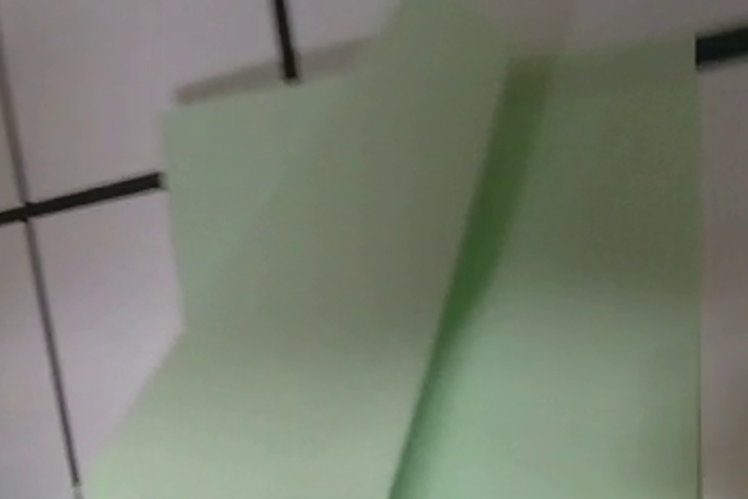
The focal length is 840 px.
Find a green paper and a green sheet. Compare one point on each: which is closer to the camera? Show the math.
Green paper: pixel (293, 365), depth ≈ 13.8 cm
Green sheet: pixel (553, 444), depth ≈ 11.7 cm
Comparison: 11.7 < 13.8
Closer to the camera: green sheet
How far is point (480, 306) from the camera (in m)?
0.121
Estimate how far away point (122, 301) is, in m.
0.188
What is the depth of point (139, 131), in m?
0.171
